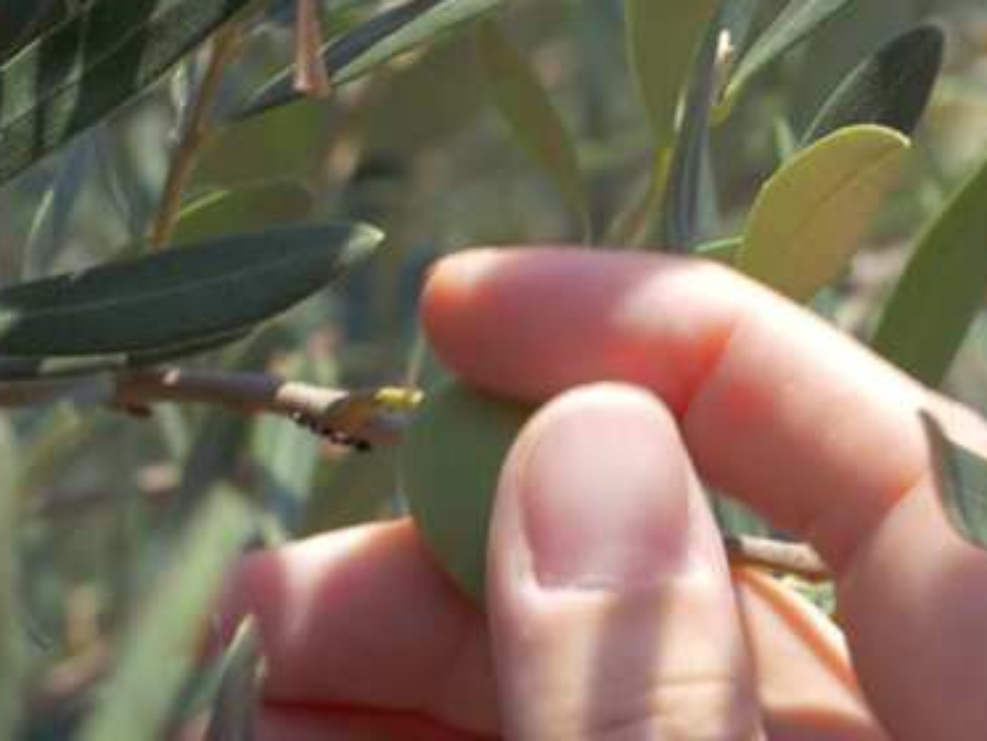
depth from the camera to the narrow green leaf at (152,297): 29.0 centimeters.
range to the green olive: 29.9 centimeters.
